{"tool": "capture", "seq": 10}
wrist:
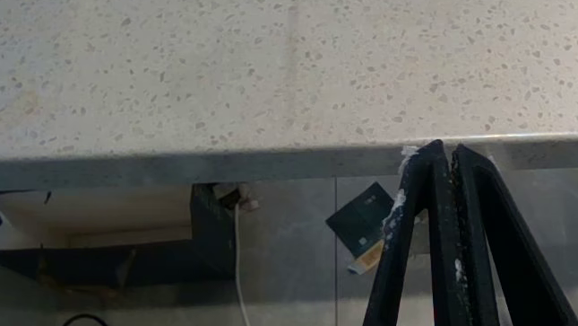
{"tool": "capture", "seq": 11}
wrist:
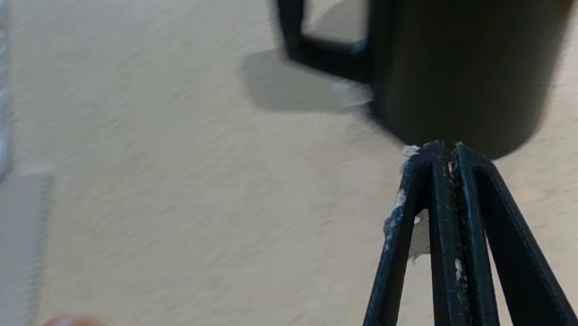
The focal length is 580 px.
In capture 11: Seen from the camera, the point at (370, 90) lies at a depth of 40.6 cm.
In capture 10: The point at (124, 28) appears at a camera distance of 31.7 cm.
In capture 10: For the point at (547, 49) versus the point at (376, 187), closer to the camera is the point at (547, 49).
